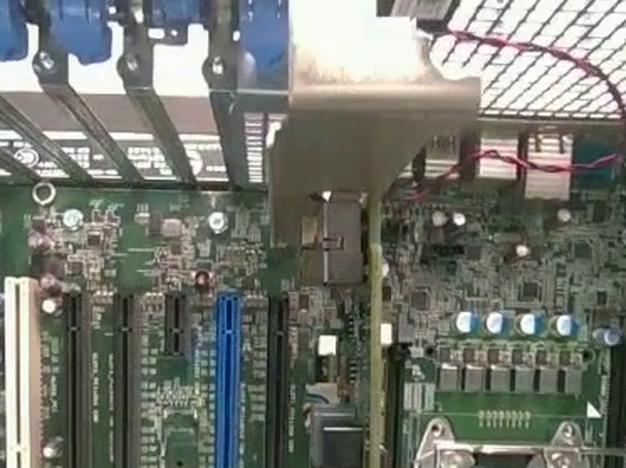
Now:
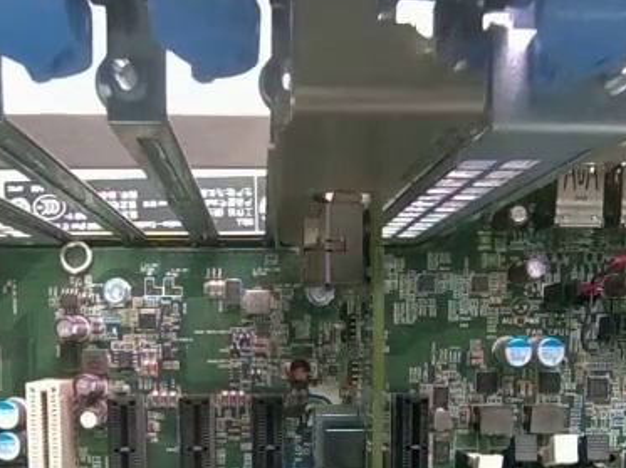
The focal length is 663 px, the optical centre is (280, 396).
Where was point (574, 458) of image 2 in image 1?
[389, 341]
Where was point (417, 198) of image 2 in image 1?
[245, 143]
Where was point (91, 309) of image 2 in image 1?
[54, 231]
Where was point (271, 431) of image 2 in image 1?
[177, 319]
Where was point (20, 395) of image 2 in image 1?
[1, 289]
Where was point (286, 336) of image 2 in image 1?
[192, 254]
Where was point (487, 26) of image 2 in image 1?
[231, 38]
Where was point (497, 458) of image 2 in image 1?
[333, 339]
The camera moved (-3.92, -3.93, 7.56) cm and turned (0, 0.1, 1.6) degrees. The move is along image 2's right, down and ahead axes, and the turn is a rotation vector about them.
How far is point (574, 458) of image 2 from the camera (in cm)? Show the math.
Match in image 1: (389, 341)
Lens distortion: small
Corrected for the turn = (389, 341) rotated by (0, -0.1, -1.6) degrees = (386, 338)
Disparity in x = 386 - 574 = -188 px
Pixels from centre = 386 - 280 = 106 px
Depth = (focal length · move right - pixels from centre · move ahead) / disparity = (663 · (-3.92) - 106 · 7.56) / (-188) = (-2598.96 - 801.36) / (-188) = -3400.32 / (-188) = 18.1 cm
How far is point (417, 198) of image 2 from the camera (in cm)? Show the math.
Match in image 1: (245, 143)
Lens distortion: small
Corrected for the turn = (245, 143) rotated by (0, -0.1, -1.6) degrees = (237, 144)
Disparity in x = 237 - 417 = -180 px
Pixels from centre = 237 - 280 = -43 px
Depth = (focal length · move right - pixels from centre · move ahead) / disparity = (663 · (-3.92) - (-43) · 7.56) / (-180) = (-2598.96 - (-325.08)) / (-180) = -2273.88 / (-180) = 12.6 cm
